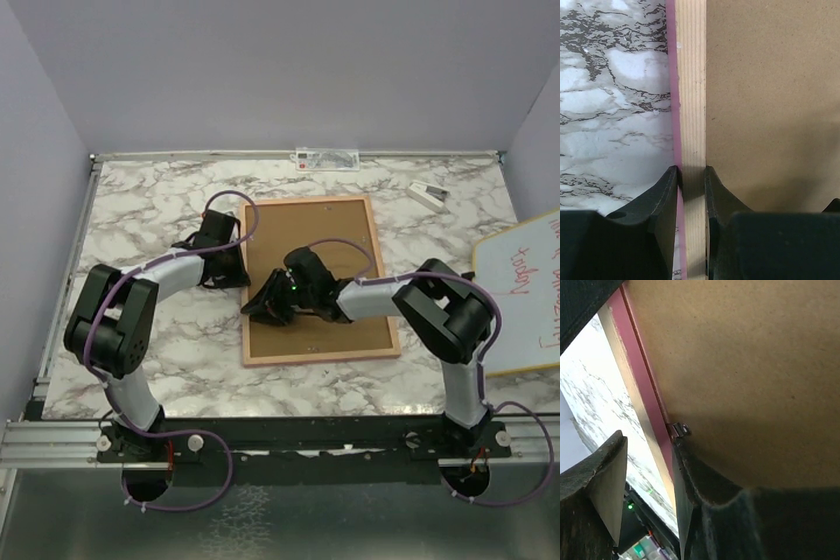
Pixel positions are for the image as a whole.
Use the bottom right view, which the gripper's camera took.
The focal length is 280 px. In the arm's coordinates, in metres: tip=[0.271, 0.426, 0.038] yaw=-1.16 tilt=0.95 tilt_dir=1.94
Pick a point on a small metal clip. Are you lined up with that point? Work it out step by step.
Small metal clip: pixel (678, 428)
Going straight down, the gripper lands at: (661, 435)
Gap right in the image ≈ 0.006 m
Gap up in the image ≈ 0.008 m
Image right, in the arm's axes = (cos(yaw), sin(yaw)) = (cos(-1.16), sin(-1.16)) = (0.399, -0.917)
Image up, in the arm's axes = (-sin(yaw), cos(yaw)) = (0.917, 0.399)
Move = gap right · image right + gap up · image up = 0.006 · (0.399, -0.917) + 0.008 · (0.917, 0.399) = (0.010, -0.002) m
Target = tip + move = (0.271, 0.426) + (0.010, -0.002) = (0.281, 0.424) m
Distance to move = √(0.010² + (-0.002)²) = 0.010 m
Lined up (within 0.02 m)? 0.010 < 0.02, so yes
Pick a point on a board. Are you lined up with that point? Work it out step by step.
Board: pixel (769, 342)
Going straight down, the gripper lands at: (661, 435)
Gap right in the image ≈ 0.040 m
Gap up in the image ≈ 0.080 m
Image right, in the arm's axes = (cos(yaw), sin(yaw)) = (cos(-1.16), sin(-1.16)) = (0.399, -0.917)
Image up, in the arm's axes = (-sin(yaw), cos(yaw)) = (0.917, 0.399)
Move = gap right · image right + gap up · image up = 0.040 · (0.399, -0.917) + 0.080 · (0.917, 0.399) = (0.089, -0.005) m
Target = tip + move = (0.271, 0.426) + (0.089, -0.005) = (0.360, 0.421) m
Distance to move = √(0.089² + (-0.005)²) = 0.089 m
Lined up (within 0.02 m)? 0.089 ≥ 0.02, so no
